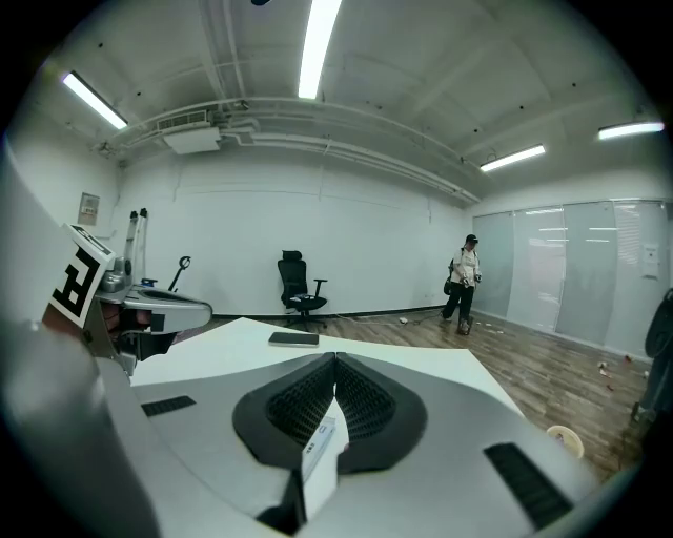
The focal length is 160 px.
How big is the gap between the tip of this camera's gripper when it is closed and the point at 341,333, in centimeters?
227.9

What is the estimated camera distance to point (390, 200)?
111.14 inches

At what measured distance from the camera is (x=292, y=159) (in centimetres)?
227.2

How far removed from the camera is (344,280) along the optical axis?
2730 mm

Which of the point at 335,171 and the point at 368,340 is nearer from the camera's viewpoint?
the point at 368,340

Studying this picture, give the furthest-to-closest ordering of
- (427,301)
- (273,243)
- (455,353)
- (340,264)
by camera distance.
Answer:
(427,301) > (340,264) > (273,243) > (455,353)

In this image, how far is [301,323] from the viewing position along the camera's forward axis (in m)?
2.44

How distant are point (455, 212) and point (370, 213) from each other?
8.235 feet

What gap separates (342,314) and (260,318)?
139.9 centimetres

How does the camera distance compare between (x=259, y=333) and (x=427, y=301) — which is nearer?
(x=259, y=333)

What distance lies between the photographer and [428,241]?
10.310 ft

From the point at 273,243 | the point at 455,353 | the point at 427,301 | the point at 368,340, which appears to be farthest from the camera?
the point at 427,301

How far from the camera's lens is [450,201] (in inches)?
128.65

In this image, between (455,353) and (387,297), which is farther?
(387,297)

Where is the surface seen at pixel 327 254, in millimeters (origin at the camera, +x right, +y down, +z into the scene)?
(-166, -319, 2604)

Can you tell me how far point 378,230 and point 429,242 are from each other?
1.31 m

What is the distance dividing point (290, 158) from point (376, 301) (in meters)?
2.99

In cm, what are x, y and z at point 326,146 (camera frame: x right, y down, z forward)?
(-16.3, -188.3, 196.5)

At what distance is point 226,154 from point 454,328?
16.070 ft

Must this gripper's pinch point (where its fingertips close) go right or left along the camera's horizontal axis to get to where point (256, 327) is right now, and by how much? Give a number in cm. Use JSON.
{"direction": "left", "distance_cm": 32.0}

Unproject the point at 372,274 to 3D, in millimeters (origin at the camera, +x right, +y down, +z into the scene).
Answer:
(645, 14, 2864)

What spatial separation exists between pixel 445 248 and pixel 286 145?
379.1 centimetres

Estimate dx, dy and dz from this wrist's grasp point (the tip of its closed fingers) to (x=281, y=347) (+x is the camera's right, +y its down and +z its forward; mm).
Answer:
(-172, 180, 356)

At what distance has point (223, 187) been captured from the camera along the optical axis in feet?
6.64

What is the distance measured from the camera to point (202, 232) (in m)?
2.01

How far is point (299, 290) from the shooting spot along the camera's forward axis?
238.5cm

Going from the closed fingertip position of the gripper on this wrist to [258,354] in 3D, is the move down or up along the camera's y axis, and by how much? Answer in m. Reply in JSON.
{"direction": "down", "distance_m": 0.183}
